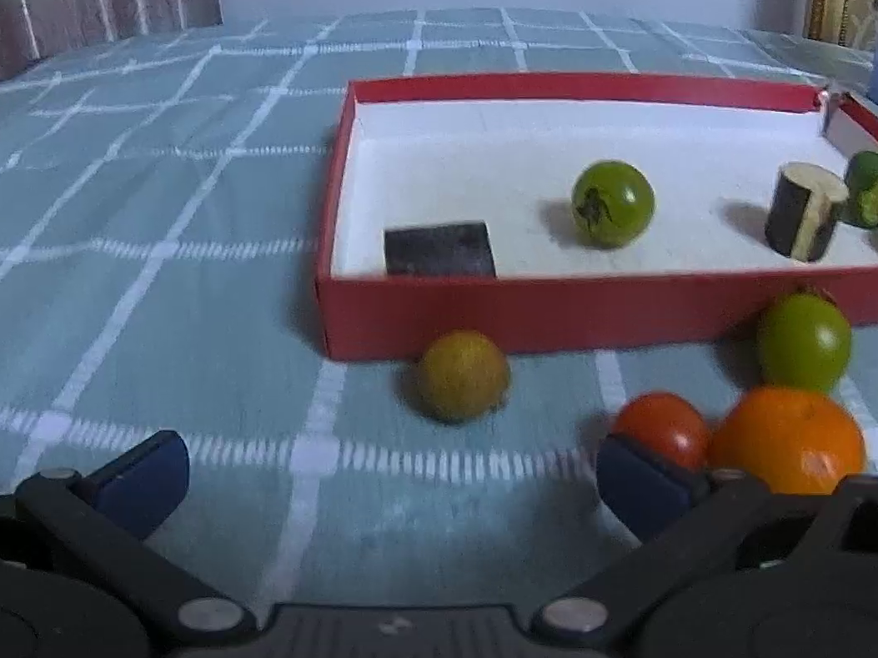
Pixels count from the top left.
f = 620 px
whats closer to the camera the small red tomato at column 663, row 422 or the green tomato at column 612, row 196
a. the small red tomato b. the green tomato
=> a
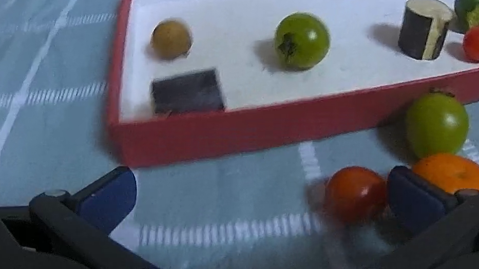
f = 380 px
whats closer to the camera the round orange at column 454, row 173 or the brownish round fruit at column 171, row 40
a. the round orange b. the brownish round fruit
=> a
